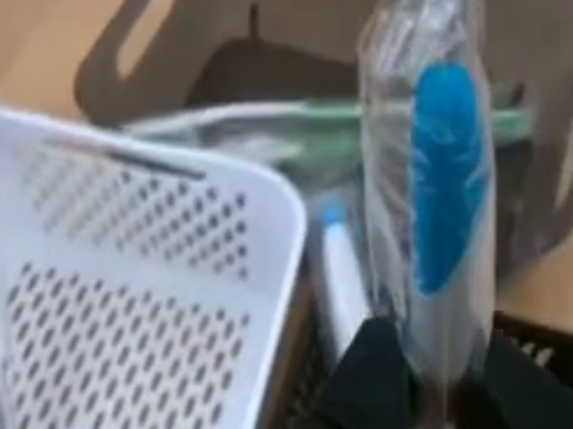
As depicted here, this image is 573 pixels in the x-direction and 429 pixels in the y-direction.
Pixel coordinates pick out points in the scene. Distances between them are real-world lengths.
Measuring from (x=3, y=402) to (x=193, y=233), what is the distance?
0.092 metres

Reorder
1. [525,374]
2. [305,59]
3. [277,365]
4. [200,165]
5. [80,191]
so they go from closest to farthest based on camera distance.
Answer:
[525,374] → [277,365] → [200,165] → [80,191] → [305,59]

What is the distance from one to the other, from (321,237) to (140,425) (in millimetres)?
107

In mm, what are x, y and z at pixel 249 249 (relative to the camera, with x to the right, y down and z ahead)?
(-14, 14, 307)

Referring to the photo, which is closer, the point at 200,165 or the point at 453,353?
the point at 453,353

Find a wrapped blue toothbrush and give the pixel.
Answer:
(444, 186)

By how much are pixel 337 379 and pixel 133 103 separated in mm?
262

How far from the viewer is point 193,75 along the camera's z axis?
388 millimetres

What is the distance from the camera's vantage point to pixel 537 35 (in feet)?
1.104

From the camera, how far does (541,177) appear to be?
0.344 metres

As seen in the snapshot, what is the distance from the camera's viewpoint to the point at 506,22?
0.338 meters

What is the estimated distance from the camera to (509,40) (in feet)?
1.137

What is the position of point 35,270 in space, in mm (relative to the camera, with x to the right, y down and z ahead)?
(-108, 24, 337)

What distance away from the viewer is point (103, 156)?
281mm

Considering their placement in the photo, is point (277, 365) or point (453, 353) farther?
point (277, 365)

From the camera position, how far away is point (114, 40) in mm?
310

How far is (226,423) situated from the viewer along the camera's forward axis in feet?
0.997

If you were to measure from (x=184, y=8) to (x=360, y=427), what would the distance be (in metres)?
0.317
